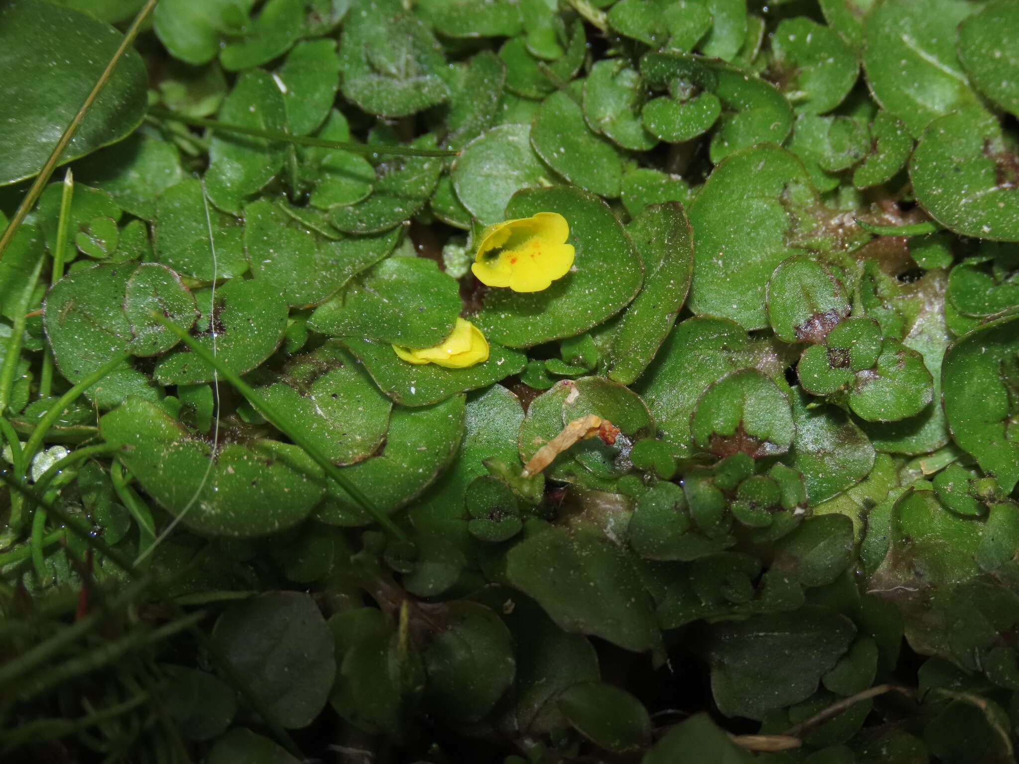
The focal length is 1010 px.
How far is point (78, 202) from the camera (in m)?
0.16
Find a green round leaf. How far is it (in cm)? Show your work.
Position in the image: (217, 484)
Opposite edges: (101, 431), (311, 508)
Size in the image = √((311 − 101)² + (508 − 431)²) = 224 px
Real size ≈ 3.1 cm
Depth = focal length × real size / size in the image = 1010 × 3.1 / 224 = 14.0 cm
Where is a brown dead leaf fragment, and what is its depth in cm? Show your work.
Position in the image: (570, 438)
Opposite edges: (522, 473), (608, 421)
Size in the image = √((608 − 522)² + (473 − 421)²) = 100 px
Real size ≈ 1.4 cm
Depth = focal length × real size / size in the image = 1010 × 1.4 / 100 = 14.1 cm
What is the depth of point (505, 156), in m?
0.17
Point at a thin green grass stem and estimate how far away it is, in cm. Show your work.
Position in the image: (305, 140)
Opposite edges: (149, 112), (455, 155)
Size in the image = √((455 − 149)² + (155 − 112)²) = 309 px
Real size ≈ 4.9 cm
Depth = focal length × real size / size in the image = 1010 × 4.9 / 309 = 16.0 cm
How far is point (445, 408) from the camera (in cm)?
15.0
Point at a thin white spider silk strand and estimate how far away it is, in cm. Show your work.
Position in the image: (214, 389)
Opposite edges: (153, 551), (202, 178)
Size in the image = √((202 − 153)² + (551 − 178)²) = 376 px
Real size ≈ 6.0 cm
Depth = focal length × real size / size in the image = 1010 × 6.0 / 376 = 16.1 cm
